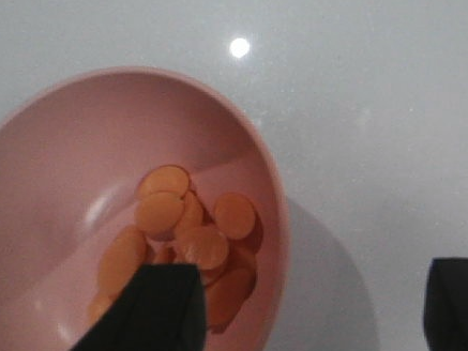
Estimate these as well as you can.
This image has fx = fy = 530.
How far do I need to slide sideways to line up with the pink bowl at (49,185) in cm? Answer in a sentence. Taken left-right from the claw, the pink bowl is located 11 cm to the left.
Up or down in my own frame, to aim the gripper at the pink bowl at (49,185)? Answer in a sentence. In the tool frame, the vertical direction toward the pink bowl at (49,185) is down.
